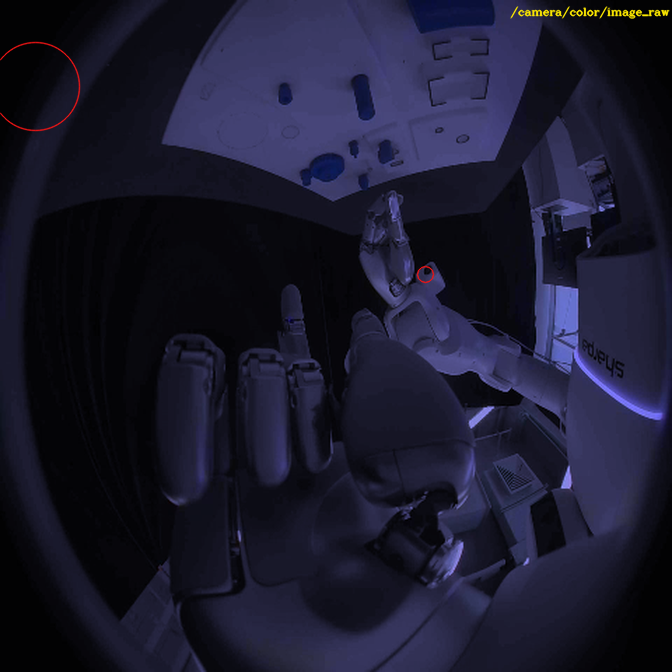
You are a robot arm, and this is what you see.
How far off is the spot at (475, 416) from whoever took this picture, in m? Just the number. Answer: 1.394
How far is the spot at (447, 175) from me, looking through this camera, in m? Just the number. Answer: 0.321
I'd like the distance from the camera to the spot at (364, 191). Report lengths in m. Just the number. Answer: 0.407
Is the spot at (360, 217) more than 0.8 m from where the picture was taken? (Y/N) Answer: N
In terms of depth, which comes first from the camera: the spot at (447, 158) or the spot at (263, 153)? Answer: spot at (263, 153)
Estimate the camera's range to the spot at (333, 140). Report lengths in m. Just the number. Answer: 0.221
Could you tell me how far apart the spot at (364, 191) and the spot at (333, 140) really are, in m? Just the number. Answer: 0.209
